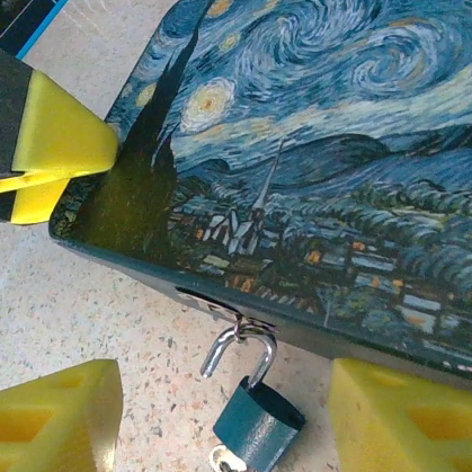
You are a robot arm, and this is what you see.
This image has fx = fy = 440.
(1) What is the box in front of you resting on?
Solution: A pale speckled surface.
(2) Does the small blue-grey padlock located at [261, 421] sit on the left-hand side of the gripper in this picture?
Solution: No
(3) in the cam frame, jaws up or down toward the small blue-grey padlock located at [261, 421]
Solution: Down
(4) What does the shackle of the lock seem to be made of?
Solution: It seems to be made of shiny, silver-coloured metal.
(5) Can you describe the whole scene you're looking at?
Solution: A dark box decorated with a swirling night-sky painting of a village and a tall dark tree sits on a pale speckled surface. An open padlock with a key in it hangs from the front edge of the box. Yellow gripper-like parts show at the left and along the bottom of the view.
(6) how much do we translate the arm in the plane perpendicular to the gripper's axis to target the key located at [228, 464]
Use inches.
Solution: 0.1 in right, 3.3 in down
(7) if the hand moves 0.66 in straight ahead, does it still fall short of the small blue-grey padlock located at [261, 421]
Solution: Yes
